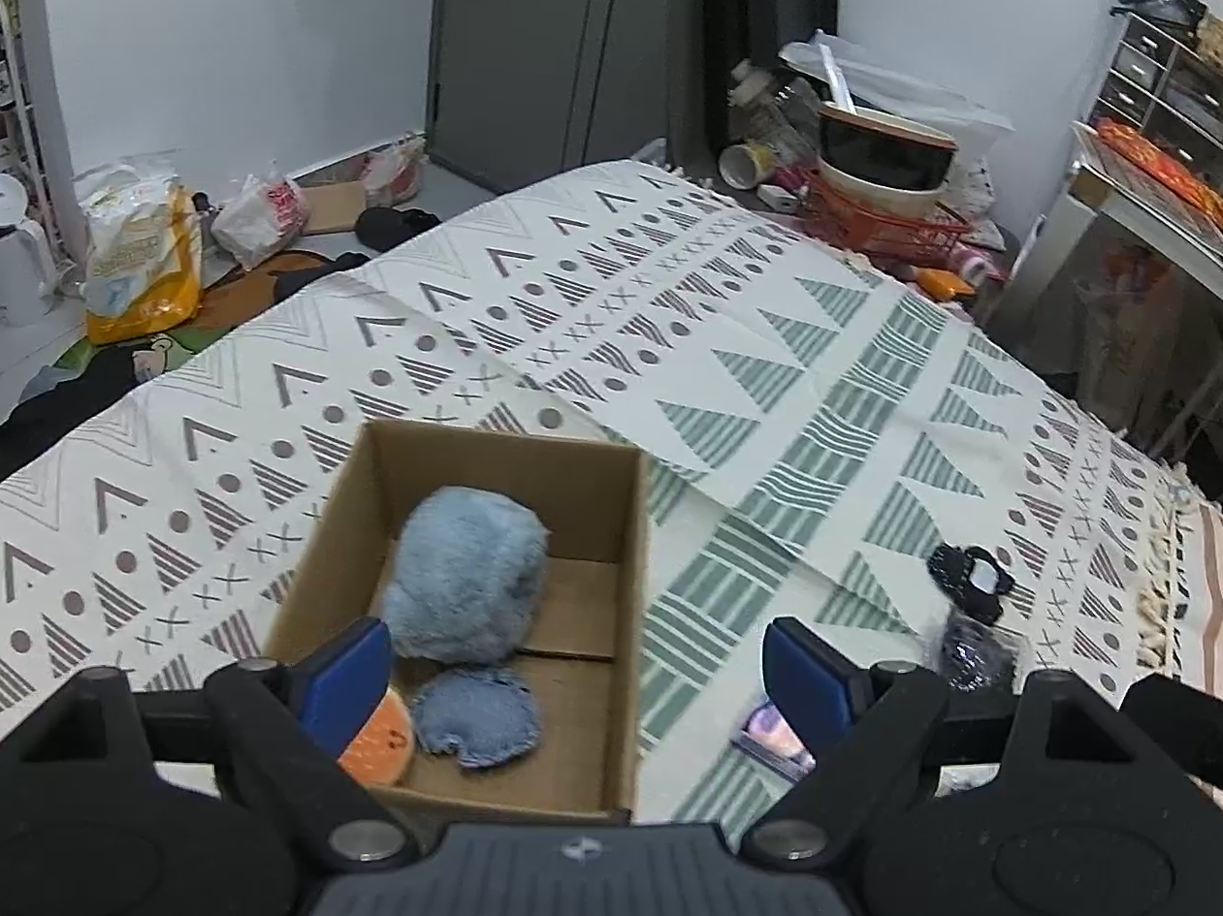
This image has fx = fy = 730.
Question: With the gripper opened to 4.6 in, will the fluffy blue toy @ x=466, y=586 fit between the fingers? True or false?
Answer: true

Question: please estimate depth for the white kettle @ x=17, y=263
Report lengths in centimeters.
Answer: 102.4

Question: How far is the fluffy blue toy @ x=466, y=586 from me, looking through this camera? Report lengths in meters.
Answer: 0.324

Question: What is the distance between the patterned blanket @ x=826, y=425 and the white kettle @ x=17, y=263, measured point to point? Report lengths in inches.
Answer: 54.6

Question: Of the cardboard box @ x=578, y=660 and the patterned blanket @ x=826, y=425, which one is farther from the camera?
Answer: patterned blanket

